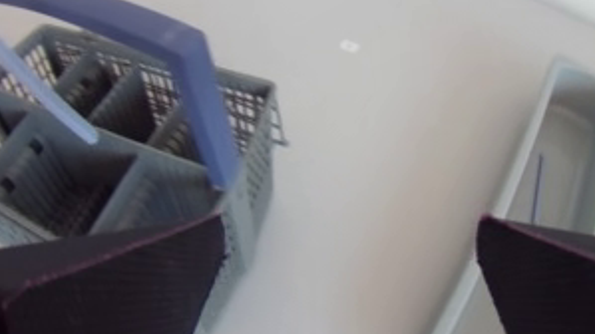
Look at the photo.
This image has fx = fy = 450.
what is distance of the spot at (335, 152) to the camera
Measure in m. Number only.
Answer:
0.399
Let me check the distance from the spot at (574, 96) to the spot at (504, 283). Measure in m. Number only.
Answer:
0.412
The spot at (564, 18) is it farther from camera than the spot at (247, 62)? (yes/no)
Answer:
yes
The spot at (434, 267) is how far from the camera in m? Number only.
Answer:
0.331
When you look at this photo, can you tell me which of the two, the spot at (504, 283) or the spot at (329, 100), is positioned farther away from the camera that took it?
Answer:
spot at (329, 100)
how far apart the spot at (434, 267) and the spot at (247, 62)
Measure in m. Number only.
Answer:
0.280
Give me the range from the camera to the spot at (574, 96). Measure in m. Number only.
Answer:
0.404
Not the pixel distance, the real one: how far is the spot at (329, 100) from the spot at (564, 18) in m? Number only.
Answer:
0.390
